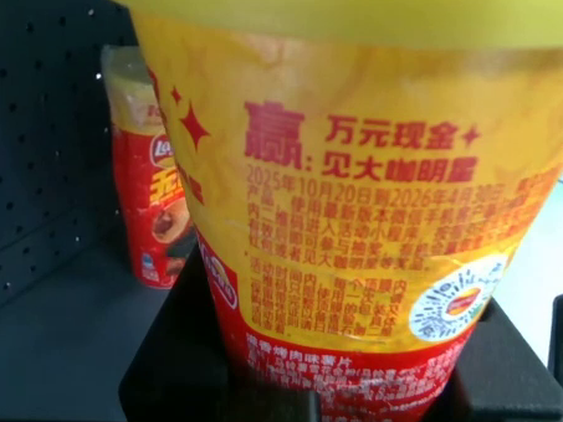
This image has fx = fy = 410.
> Find which of the point at <101, 211> and the small can near <148, 188> lies farther from the camera. Tell me briefly.
The point at <101, 211>.
> How far off is the point at <132, 112> from whoever took this picture? Use mm. Tell me briefly.
Somewhere near 263 millimetres.
> What is the distance between the camera and the point at <157, 242>? Use mm. Tell me briefly.
The camera is 341 millimetres from the point at <157, 242>.
